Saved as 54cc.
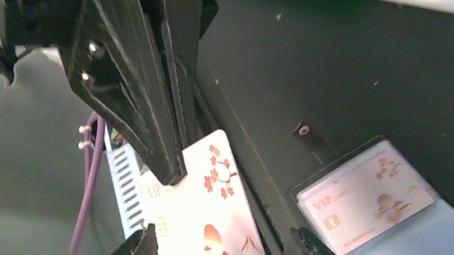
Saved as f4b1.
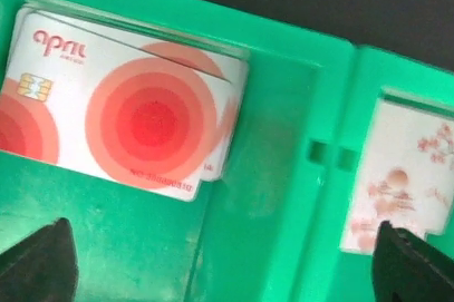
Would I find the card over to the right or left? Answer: left
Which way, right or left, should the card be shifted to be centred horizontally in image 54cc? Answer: left
